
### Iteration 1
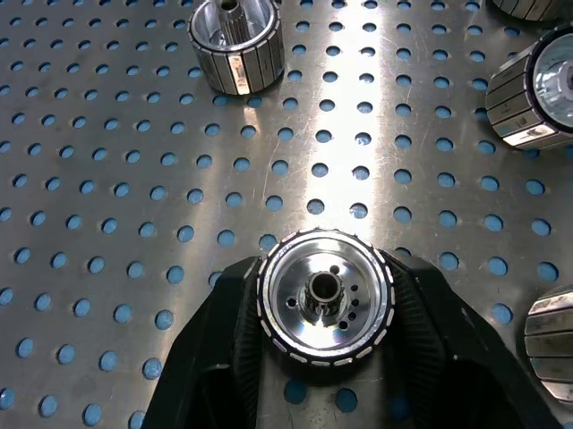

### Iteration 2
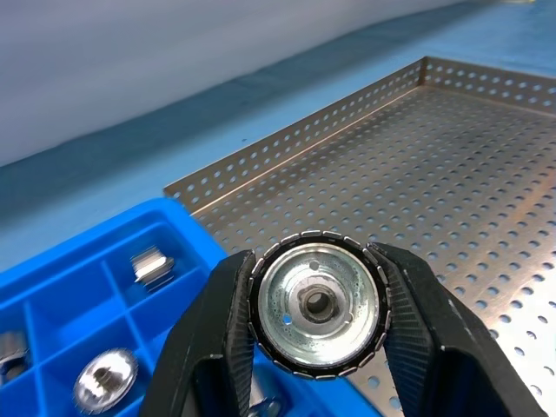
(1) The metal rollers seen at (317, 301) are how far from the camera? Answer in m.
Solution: 0.085 m
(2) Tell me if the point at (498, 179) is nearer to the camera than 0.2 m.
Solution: no
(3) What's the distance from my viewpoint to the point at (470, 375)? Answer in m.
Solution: 0.058 m
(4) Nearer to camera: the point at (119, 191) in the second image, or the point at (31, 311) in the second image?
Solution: the point at (31, 311) in the second image
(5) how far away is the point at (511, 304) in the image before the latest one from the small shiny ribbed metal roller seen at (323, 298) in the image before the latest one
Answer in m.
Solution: 0.062 m
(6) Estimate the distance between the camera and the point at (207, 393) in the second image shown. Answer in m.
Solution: 0.062 m
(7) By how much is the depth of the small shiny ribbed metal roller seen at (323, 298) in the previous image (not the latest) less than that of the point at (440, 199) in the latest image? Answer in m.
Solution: 0.227 m
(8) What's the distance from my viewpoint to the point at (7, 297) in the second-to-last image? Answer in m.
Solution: 0.127 m
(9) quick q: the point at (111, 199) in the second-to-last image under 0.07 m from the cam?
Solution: no
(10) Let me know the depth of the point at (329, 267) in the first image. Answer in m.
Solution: 0.102 m
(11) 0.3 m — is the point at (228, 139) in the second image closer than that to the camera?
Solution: no
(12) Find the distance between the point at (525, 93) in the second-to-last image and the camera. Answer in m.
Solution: 0.115 m
